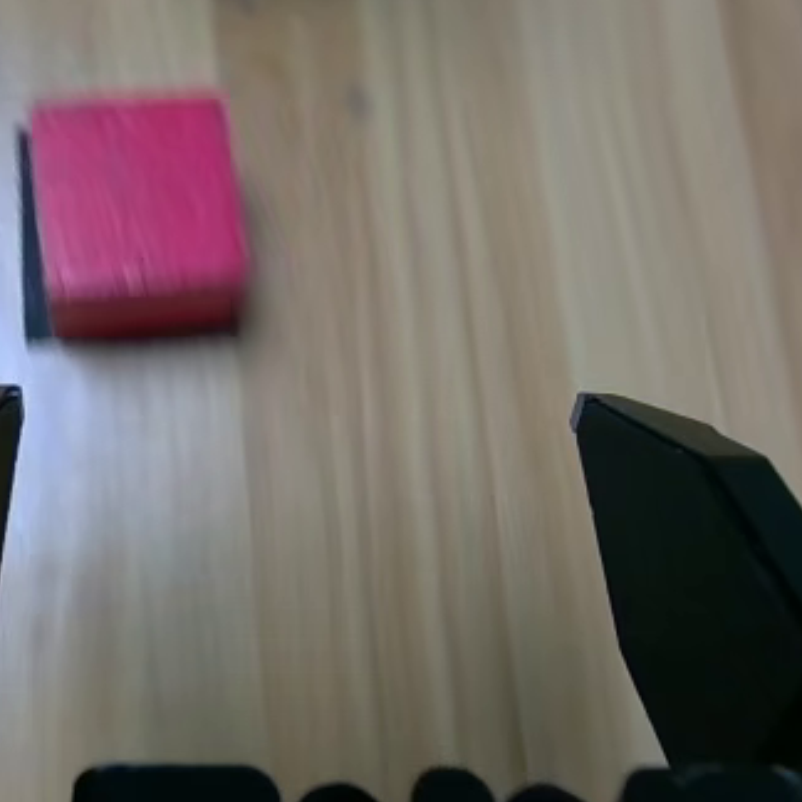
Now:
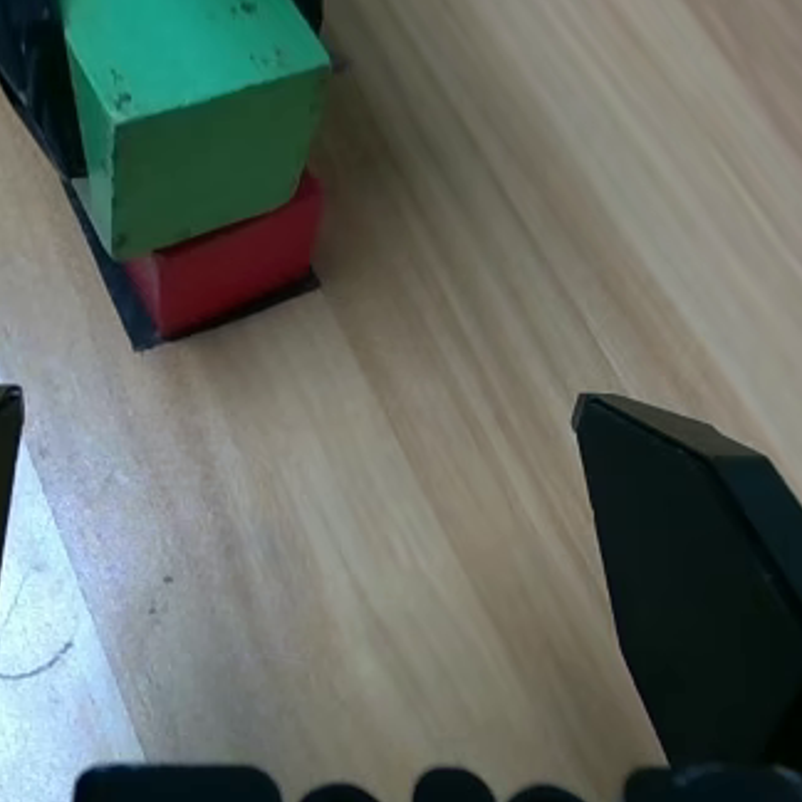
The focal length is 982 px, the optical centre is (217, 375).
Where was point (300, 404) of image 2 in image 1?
[166, 455]
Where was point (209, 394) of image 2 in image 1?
[80, 413]
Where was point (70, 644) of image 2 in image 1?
out of view
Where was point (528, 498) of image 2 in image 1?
[351, 628]
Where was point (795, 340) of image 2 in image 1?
hidden
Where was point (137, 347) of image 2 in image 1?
[28, 336]
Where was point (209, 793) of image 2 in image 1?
on the gripper
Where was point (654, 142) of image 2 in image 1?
[643, 299]
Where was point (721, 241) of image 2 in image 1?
hidden
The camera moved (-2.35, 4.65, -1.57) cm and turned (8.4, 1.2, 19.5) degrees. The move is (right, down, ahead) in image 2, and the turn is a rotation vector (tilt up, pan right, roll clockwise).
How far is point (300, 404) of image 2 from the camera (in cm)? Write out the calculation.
Match in image 1: (166, 455)
Lens distortion: small
Without the rotation = (166, 455) rotated by (-8.4, -1.2, -19.5) degrees = (199, 617)
Shift in y = 617 − 404 = 213 px
Pixels from centre = 617 − 375 = 242 px
Depth = (focal length × move down − pixels from centre × move ahead) ÷ shift = (982 × 4.65 − 242 × (-1.57)) ÷ 213 = (4566.3 − (-379.94)) ÷ 213 = 4946.24 ÷ 213 = 23.2 cm
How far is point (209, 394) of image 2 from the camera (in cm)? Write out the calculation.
Match in image 1: (80, 413)
Lens distortion: small
Without the rotation = (80, 413) rotated by (-8.4, -1.2, -19.5) degrees = (102, 605)
Shift in y = 605 − 394 = 211 px
Pixels from centre = 605 − 375 = 230 px
Depth = (focal length × move down − pixels from centre × move ahead) ÷ shift = (982 × 4.65 − 230 × (-1.57)) ÷ 211 = (4566.3 − (-361.1)) ÷ 211 = 4927.4 ÷ 211 = 23.4 cm
